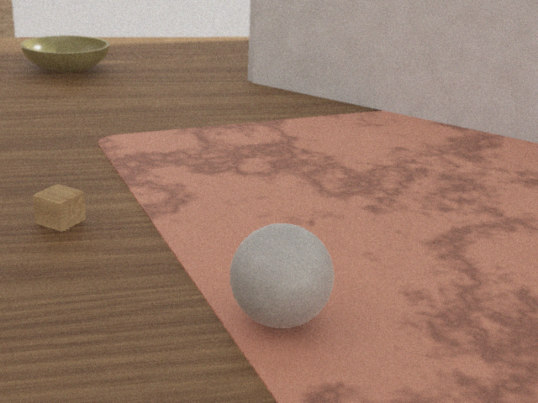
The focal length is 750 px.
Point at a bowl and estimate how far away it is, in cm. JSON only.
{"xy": [65, 46], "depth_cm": 72.9}
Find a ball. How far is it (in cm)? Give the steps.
Pixel: (282, 275)
Edges: (229, 275), (334, 275)
Apparent size = 334 - 229 = 105 px
Real size ≈ 4.1 cm
Depth = focal length * real size / apparent size = 750 * 4.1 / 105 = 29.3 cm
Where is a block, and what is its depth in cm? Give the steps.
Pixel: (59, 207)
Edges: (34, 209), (84, 206)
Apparent size = sqrt((84 - 34)^2 + (209 - 206)^2) = 50 px
Real size ≈ 2.5 cm
Depth = focal length * real size / apparent size = 750 * 2.5 / 50 = 37.5 cm
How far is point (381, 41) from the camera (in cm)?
59.7
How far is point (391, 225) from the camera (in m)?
0.409
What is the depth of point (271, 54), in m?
0.658
